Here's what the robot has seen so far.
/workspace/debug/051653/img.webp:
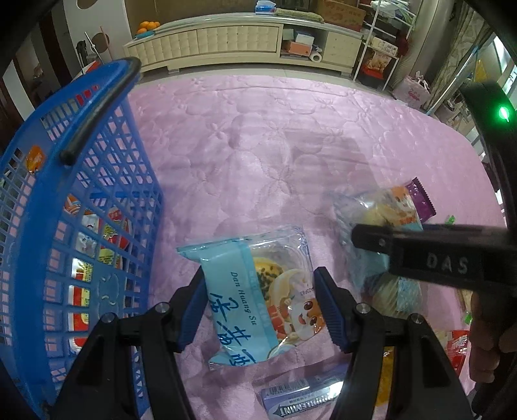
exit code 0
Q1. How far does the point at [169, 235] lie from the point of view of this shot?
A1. In camera coordinates, the point at [169, 235] has a depth of 15.9 cm.

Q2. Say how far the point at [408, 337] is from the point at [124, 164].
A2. The segment joining the point at [408, 337] and the point at [124, 164] has a length of 16.3 cm.

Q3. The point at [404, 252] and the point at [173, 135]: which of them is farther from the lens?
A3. Of the point at [404, 252] and the point at [173, 135], the one with the larger depth is the point at [173, 135].

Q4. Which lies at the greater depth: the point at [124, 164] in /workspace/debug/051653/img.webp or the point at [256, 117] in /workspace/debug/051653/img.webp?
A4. Seen from the camera, of the point at [124, 164] in /workspace/debug/051653/img.webp and the point at [256, 117] in /workspace/debug/051653/img.webp the further one is the point at [256, 117] in /workspace/debug/051653/img.webp.

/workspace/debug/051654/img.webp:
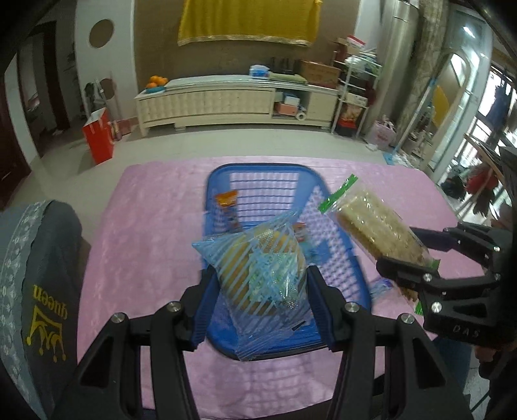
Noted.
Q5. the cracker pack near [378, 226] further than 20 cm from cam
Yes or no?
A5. No.

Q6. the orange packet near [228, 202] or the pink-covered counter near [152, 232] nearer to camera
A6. For the orange packet near [228, 202] versus the pink-covered counter near [152, 232], closer to the camera is the orange packet.

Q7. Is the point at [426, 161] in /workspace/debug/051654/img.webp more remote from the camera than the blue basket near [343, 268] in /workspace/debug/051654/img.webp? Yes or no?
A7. Yes.

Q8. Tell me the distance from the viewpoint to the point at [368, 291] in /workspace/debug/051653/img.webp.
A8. In camera coordinates, the point at [368, 291] in /workspace/debug/051653/img.webp has a depth of 14.0 cm.

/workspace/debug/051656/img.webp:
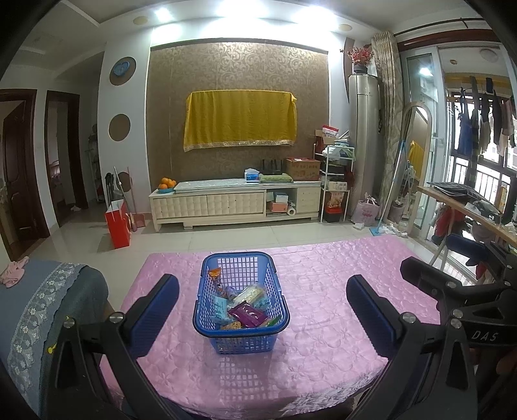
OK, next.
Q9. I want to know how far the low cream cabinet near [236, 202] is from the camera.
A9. The image puts the low cream cabinet near [236, 202] at a depth of 186.6 cm.

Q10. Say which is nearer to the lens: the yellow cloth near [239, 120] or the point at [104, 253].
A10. The nearer to the camera, of the yellow cloth near [239, 120] and the point at [104, 253], is the point at [104, 253].

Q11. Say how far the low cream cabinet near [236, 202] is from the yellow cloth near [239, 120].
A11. The real-world distance between the low cream cabinet near [236, 202] and the yellow cloth near [239, 120] is approximately 84.5 cm.

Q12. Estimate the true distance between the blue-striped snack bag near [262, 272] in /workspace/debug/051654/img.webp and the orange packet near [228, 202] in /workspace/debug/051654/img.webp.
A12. Between the blue-striped snack bag near [262, 272] in /workspace/debug/051654/img.webp and the orange packet near [228, 202] in /workspace/debug/051654/img.webp, the distance is 21.1 cm.

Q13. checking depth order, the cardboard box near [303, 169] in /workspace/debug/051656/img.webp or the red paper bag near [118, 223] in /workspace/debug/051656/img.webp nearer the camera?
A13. Comparing the cardboard box near [303, 169] in /workspace/debug/051656/img.webp with the red paper bag near [118, 223] in /workspace/debug/051656/img.webp, the nearer to the camera is the red paper bag.

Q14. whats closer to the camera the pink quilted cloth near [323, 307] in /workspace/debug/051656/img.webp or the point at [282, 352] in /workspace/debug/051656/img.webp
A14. From the camera's viewpoint, the closer of the pink quilted cloth near [323, 307] in /workspace/debug/051656/img.webp and the point at [282, 352] in /workspace/debug/051656/img.webp is the point at [282, 352] in /workspace/debug/051656/img.webp.

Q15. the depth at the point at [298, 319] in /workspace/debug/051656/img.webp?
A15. Seen from the camera, the point at [298, 319] in /workspace/debug/051656/img.webp lies at a depth of 46.3 cm.

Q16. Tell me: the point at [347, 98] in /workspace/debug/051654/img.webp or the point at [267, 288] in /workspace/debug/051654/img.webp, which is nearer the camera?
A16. Looking at the point at [347, 98] in /workspace/debug/051654/img.webp and the point at [267, 288] in /workspace/debug/051654/img.webp, what sits nearer the lens is the point at [267, 288] in /workspace/debug/051654/img.webp.

